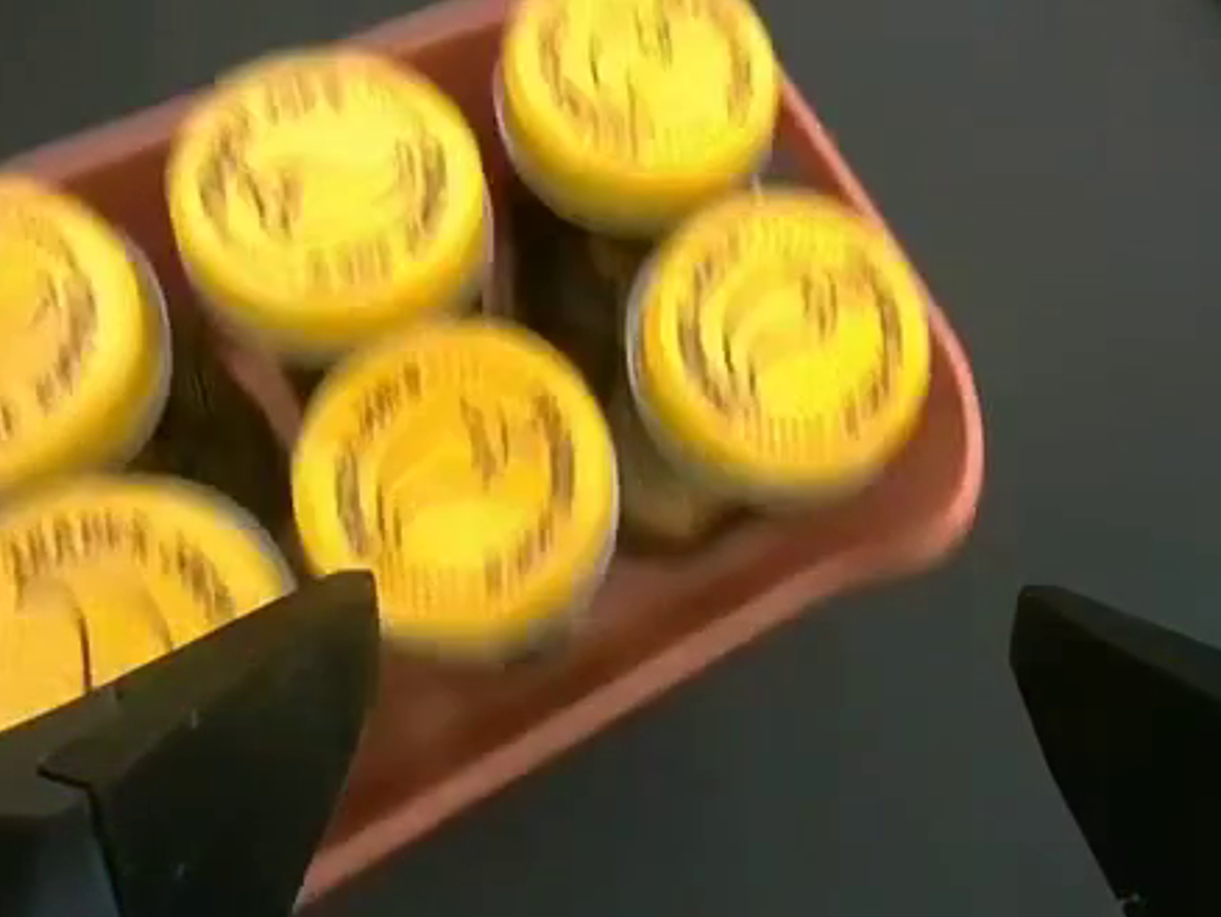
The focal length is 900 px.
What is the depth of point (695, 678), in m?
0.239
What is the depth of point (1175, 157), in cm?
31.0
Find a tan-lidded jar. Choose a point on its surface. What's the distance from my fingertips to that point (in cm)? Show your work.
Where the fingertips would meet: at (706, 609), depth ≈ 10.9 cm
Tan-lidded jar: at (321, 176), depth ≈ 14.0 cm
Ahead = object depth − fingertip depth = 14.0 − 10.9 = 3.1 cm
Right of the fingertips ≈ -5.7 cm
Down from the fingertips ≈ -6.2 cm
Straight-line distance = √(ahead² + right² + down²) = √(3.1² + (-5.7)² + (-6.2)²) = 9.0 cm
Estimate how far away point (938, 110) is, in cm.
30.0
